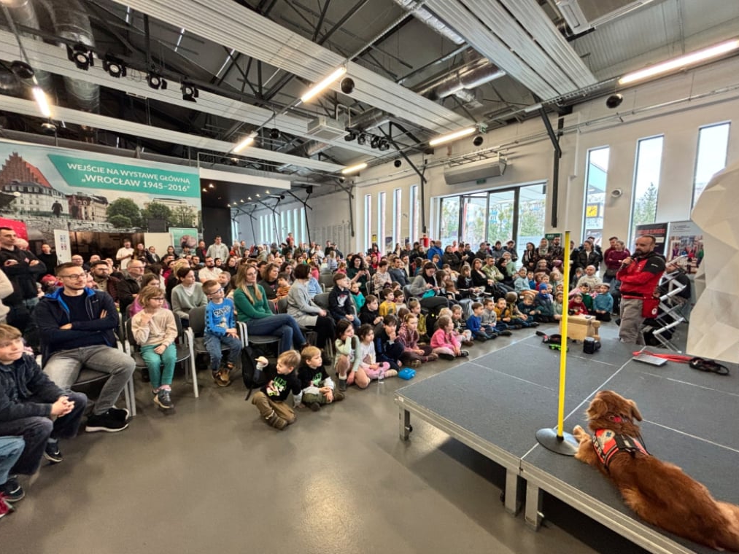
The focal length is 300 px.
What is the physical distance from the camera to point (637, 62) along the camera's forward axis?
17.7 feet

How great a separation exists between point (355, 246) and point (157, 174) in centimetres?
738

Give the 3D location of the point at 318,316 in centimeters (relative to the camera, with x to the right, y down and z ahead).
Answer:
(-62, 48, 368)

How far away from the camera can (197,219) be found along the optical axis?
8783 millimetres

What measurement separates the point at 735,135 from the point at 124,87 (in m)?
10.5

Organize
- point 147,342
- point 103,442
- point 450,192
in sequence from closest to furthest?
1. point 103,442
2. point 147,342
3. point 450,192

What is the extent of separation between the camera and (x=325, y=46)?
550cm

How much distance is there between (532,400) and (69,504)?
9.16 ft

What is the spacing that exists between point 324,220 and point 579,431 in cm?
1403

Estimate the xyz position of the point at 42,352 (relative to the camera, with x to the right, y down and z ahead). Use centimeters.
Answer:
(-248, 57, 229)

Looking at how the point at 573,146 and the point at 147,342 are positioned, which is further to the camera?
the point at 573,146

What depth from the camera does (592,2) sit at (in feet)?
12.2

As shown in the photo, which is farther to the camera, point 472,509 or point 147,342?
point 147,342

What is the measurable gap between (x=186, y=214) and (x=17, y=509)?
827 centimetres

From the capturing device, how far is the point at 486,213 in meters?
9.41

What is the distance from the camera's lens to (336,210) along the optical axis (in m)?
14.0

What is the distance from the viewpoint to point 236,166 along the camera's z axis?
35.2 ft

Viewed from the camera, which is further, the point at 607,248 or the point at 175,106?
the point at 175,106

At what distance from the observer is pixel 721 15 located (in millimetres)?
4484

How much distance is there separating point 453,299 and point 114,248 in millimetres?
8385

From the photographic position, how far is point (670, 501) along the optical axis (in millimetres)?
1107

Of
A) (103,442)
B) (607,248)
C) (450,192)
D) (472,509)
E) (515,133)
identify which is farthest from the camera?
(450,192)

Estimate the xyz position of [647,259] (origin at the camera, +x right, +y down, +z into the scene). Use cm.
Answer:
(308, -20, 334)
